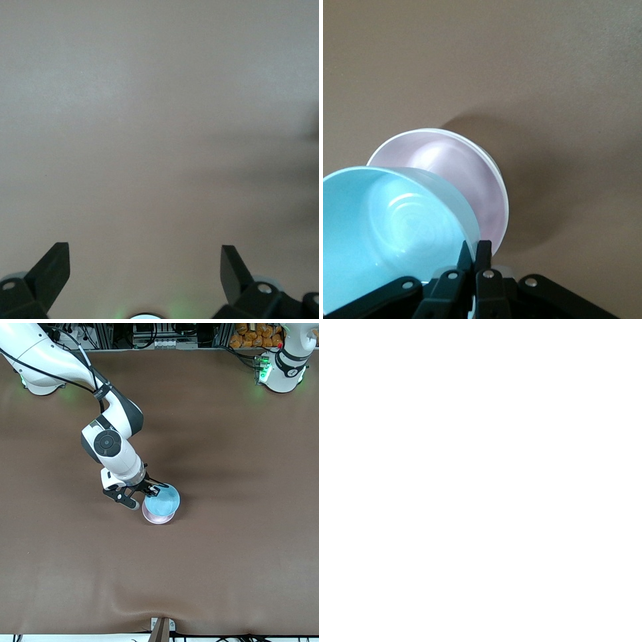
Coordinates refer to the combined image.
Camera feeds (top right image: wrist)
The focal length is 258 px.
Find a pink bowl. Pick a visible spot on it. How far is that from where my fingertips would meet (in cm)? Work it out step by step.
Where the fingertips would meet: pixel (477, 254), depth ≈ 16.4 cm
Pink bowl: pixel (466, 175), depth ≈ 22.3 cm
Ahead = object depth - fingertip depth = 22.3 - 16.4 = 5.9 cm
Right of the fingertips ≈ -1.3 cm
Down from the fingertips ≈ -4.7 cm
Total distance = sqrt(ahead^2 + right^2 + down^2) = sqrt(5.9^2 + (-1.3)^2 + (-4.7)^2) = 7.7 cm
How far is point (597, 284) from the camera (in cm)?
23.1
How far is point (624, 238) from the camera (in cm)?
21.9
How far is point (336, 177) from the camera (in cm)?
14.6
